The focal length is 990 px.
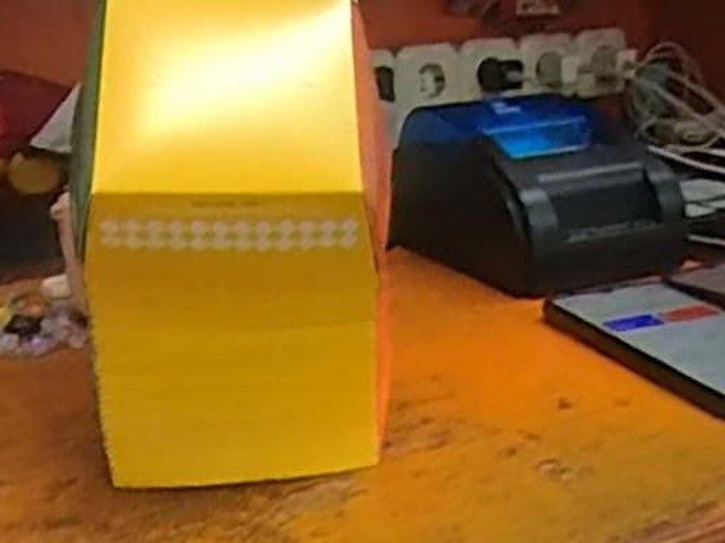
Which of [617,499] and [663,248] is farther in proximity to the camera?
[663,248]

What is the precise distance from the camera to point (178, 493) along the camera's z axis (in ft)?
1.27

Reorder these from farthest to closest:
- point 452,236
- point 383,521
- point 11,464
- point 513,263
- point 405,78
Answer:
point 405,78, point 452,236, point 513,263, point 11,464, point 383,521

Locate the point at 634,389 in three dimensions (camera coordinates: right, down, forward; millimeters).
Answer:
(126, 55, 465)

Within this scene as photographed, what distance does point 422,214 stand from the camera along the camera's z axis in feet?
2.42

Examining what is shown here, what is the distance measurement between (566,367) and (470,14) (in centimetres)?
82.1

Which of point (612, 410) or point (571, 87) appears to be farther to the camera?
point (571, 87)

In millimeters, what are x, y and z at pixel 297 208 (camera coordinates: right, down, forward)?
(-22, -21, 333)

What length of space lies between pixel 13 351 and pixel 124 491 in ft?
0.69

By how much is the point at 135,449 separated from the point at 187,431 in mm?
22

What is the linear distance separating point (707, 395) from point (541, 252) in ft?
0.61

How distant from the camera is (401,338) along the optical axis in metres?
0.55

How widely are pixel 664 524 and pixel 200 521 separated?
6.49 inches

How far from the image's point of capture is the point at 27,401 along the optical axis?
0.49 meters

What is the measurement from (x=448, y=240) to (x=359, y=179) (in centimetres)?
37.3

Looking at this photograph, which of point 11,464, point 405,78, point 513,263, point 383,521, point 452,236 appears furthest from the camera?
point 405,78

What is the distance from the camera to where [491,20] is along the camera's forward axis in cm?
133.8

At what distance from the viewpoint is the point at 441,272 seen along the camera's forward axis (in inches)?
27.37

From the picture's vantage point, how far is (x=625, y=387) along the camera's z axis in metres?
0.47

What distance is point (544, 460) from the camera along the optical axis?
0.40 m

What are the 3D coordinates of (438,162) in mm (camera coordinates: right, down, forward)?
(54, -77, 705)

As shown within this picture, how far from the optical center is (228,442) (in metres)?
0.39

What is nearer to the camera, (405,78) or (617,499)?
(617,499)
